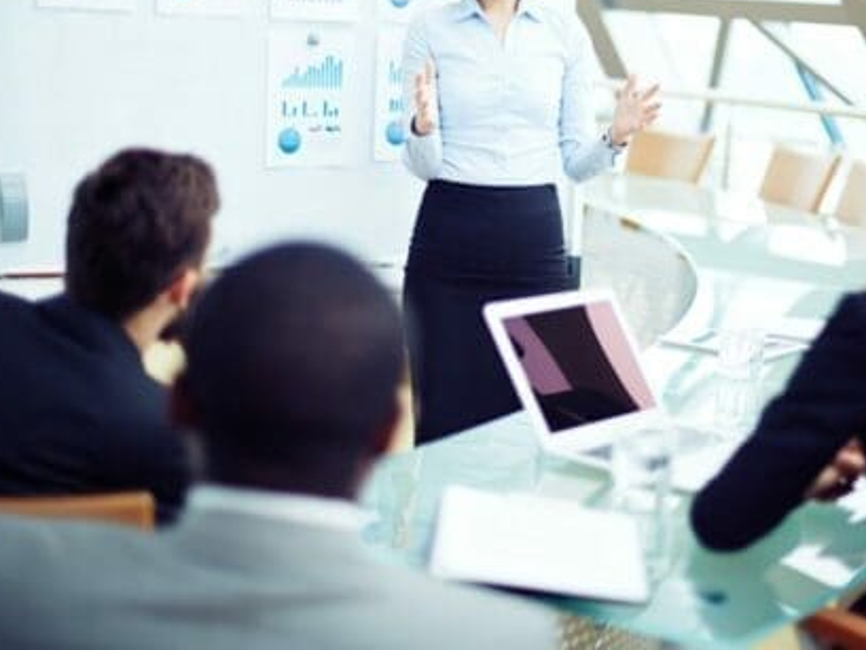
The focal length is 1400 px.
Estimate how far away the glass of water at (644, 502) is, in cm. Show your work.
Endpoints: (648, 427), (654, 582)
Actual size ≈ 23.0 cm
Size in pixels = √((654 − 648)² + (582 − 427)²) = 155 px
Depth = focal length × actual size ÷ size in pixels = 1400 × 23.0 ÷ 155 = 207.7 cm
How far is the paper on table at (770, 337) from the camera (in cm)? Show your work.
Endpoints: (662, 344), (822, 323)
Actual size ≈ 36.2 cm
Size in pixels = √((822 − 662)² + (344 − 323)²) = 161 px
Depth = focal length × actual size ÷ size in pixels = 1400 × 36.2 ÷ 161 = 314.8 cm
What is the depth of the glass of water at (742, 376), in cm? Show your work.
Endpoints: (745, 327), (735, 435)
Actual size ≈ 20.7 cm
Size in pixels = √((745 − 735)² + (435 − 327)²) = 108 px
Depth = focal length × actual size ÷ size in pixels = 1400 × 20.7 ÷ 108 = 268.3 cm
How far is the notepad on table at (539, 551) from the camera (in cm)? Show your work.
Endpoints: (432, 531), (645, 560)
Actual size ≈ 27.8 cm
Size in pixels = √((645 − 432)² + (560 − 531)²) = 215 px
Depth = focal length × actual size ÷ size in pixels = 1400 × 27.8 ÷ 215 = 181.0 cm
